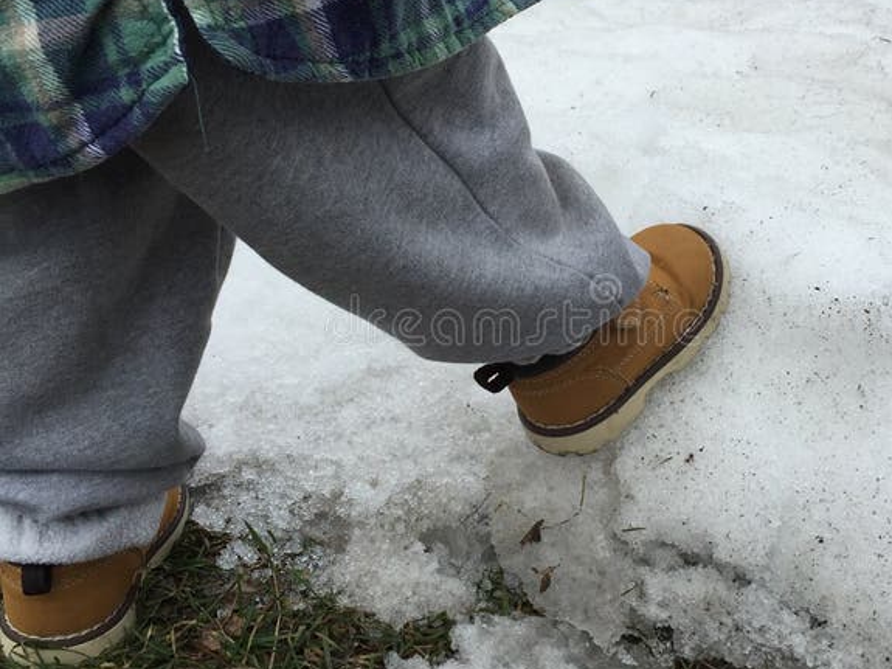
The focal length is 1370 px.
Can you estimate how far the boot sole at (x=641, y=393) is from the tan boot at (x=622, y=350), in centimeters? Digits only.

3.1

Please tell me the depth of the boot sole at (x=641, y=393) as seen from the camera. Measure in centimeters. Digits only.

82.7

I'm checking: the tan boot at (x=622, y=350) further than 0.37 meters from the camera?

Yep

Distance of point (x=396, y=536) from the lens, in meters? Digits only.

0.813

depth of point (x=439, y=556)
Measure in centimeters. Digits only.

80.4

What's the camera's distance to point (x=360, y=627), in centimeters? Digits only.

76.9

